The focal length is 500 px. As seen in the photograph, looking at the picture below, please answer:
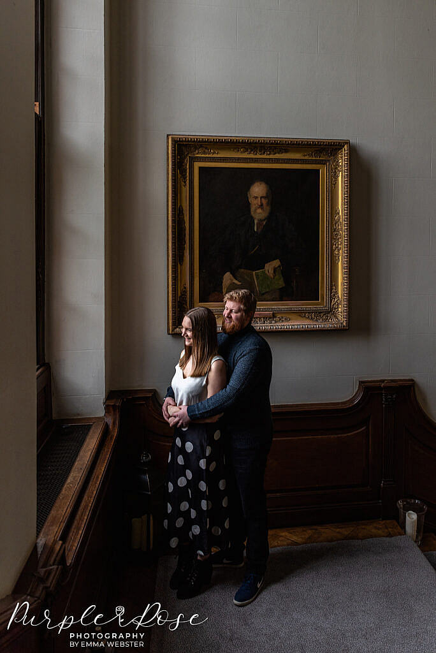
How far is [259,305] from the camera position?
3098 millimetres

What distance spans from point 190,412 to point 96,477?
0.54 m

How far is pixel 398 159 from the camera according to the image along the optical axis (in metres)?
3.19

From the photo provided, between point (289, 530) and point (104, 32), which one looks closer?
point (104, 32)

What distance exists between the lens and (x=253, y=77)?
302 cm

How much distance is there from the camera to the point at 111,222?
9.62 feet

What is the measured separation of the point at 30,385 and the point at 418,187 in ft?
9.44

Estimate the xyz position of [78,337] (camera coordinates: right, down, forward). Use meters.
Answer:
(-0.74, 0.06, 2.66)

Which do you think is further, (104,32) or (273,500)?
(273,500)

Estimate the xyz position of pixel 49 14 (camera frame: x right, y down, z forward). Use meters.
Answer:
(-0.86, -1.59, 2.55)

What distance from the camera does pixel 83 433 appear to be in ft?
8.02

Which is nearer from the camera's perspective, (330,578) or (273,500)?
(330,578)

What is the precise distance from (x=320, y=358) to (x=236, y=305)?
1004mm

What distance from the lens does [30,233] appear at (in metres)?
1.16

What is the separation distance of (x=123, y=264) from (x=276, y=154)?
1.16 m

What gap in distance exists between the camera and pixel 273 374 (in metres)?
3.15

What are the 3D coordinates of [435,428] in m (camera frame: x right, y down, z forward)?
(1.43, 0.67, 3.27)

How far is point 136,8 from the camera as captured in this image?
291 cm

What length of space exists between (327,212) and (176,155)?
3.25ft

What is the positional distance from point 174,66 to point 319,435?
2439 mm

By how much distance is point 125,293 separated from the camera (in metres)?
2.99
